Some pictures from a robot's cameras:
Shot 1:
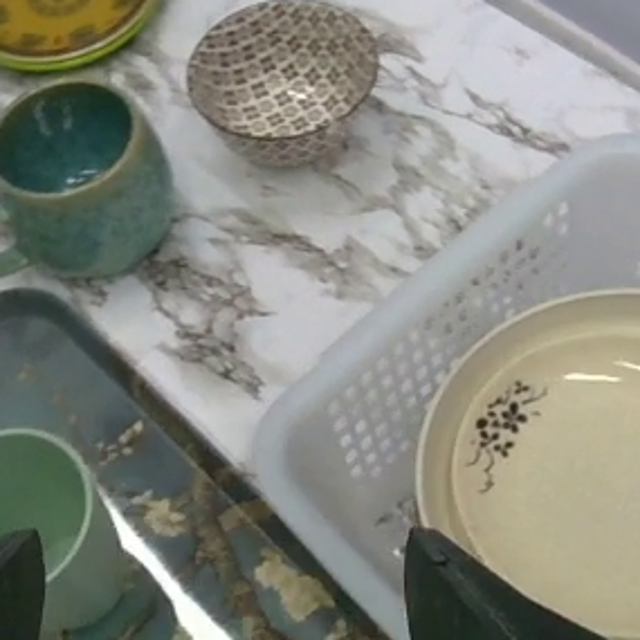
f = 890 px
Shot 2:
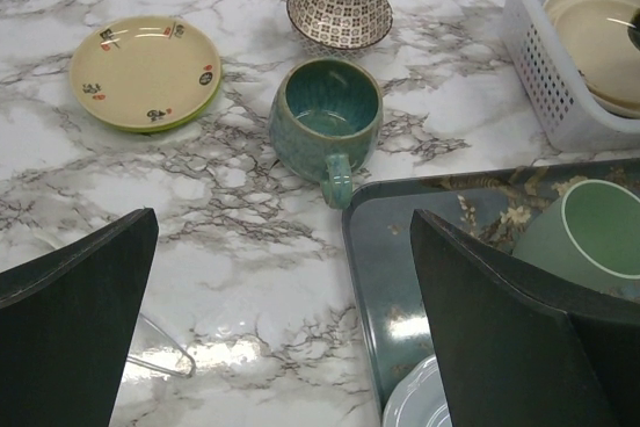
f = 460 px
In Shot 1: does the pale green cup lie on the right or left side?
Left.

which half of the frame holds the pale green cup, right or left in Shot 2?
Right.

